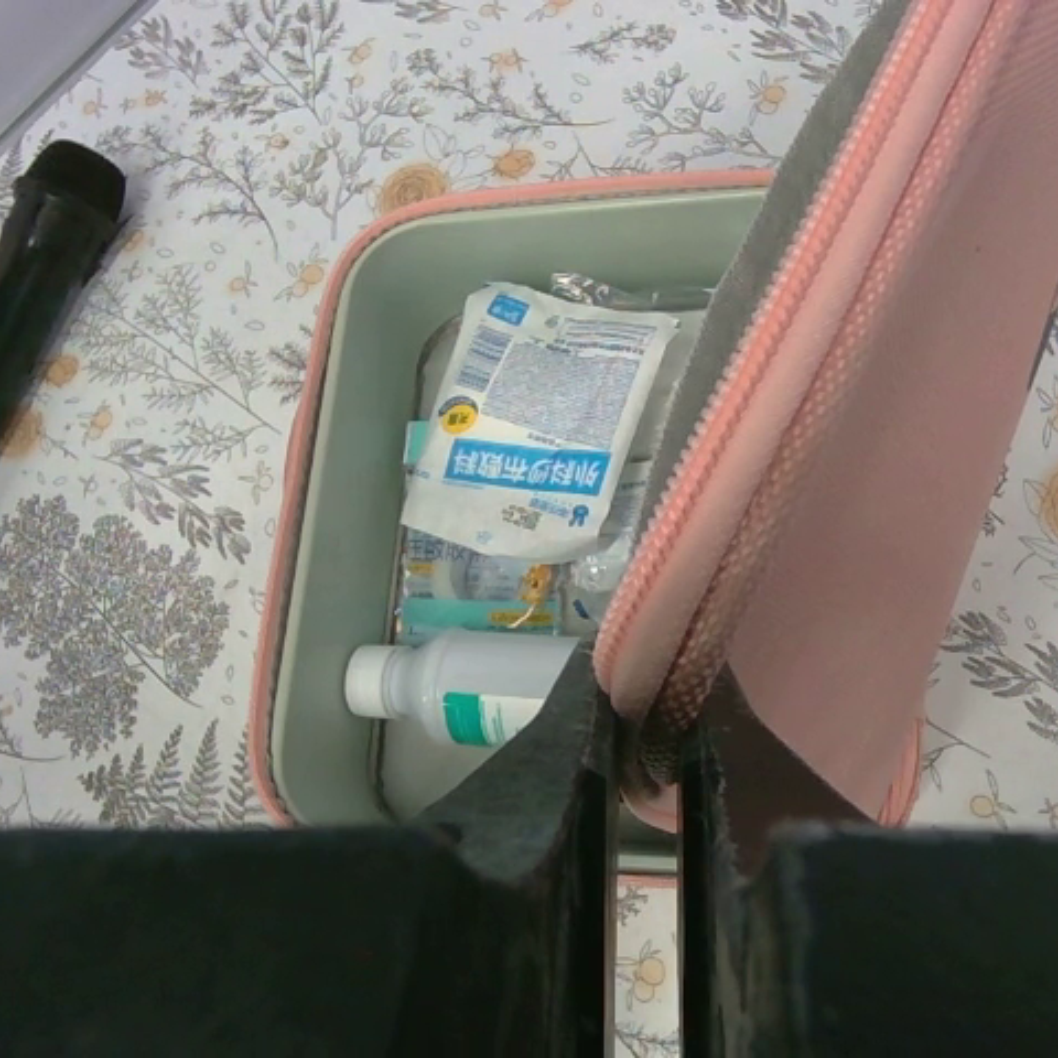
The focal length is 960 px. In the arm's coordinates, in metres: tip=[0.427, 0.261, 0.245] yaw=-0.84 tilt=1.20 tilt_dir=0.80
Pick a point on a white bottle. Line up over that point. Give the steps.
White bottle: at (468, 684)
Where the gripper would land: (774, 776)
Offset right in the image ≈ -0.109 m
Offset up in the image ≈ 0.032 m
Image right, in the arm's axes = (cos(yaw), sin(yaw)) = (cos(-0.84), sin(-0.84)) = (0.667, -0.745)
Image up, in the arm's axes = (-sin(yaw), cos(yaw)) = (0.745, 0.667)
Move = offset right × image right + offset up × image up = -0.109 × (0.667, -0.745) + 0.032 × (0.745, 0.667) = (-0.049, 0.103) m
Goal = tip + move = (0.427, 0.261) + (-0.049, 0.103) = (0.378, 0.364) m
Distance to move = √((-0.049)² + 0.103²) = 0.114 m
Already lined up (within 0.02 m)? 0.114 ≥ 0.02, so no
